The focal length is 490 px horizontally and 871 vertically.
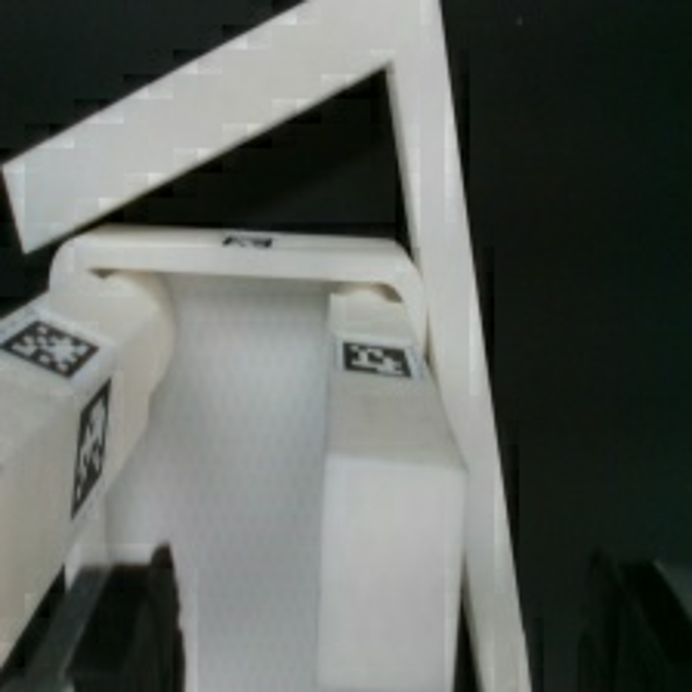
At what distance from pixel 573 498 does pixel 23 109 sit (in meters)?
0.276

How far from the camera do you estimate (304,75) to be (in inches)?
7.45

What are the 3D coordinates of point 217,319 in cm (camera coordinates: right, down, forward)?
(-6.2, -0.5, 22.8)

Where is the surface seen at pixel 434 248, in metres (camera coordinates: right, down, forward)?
(0.034, -0.021, 0.199)

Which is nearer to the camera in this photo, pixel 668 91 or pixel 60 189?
pixel 60 189

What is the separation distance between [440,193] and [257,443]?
10.9cm

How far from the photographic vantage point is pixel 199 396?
23.3 centimetres

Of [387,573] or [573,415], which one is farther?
[573,415]

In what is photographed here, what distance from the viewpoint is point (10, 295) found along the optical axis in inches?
8.82

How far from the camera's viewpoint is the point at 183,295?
8.89 inches

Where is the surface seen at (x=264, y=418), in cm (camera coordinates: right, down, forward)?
(-4.2, 2.1, 23.5)

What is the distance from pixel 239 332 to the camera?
0.229 metres

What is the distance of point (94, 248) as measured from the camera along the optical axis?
0.649ft

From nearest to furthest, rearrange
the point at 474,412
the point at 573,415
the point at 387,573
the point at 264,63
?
the point at 387,573
the point at 264,63
the point at 474,412
the point at 573,415

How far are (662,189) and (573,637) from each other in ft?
0.436

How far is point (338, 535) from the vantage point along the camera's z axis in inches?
4.13

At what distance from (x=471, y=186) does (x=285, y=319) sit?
9.3cm

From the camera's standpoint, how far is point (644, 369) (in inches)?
9.37

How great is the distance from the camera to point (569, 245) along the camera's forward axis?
0.752 feet

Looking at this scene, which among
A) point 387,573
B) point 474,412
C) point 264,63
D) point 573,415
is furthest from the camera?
point 573,415

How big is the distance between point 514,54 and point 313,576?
6.63 inches

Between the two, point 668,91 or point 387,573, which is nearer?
point 387,573
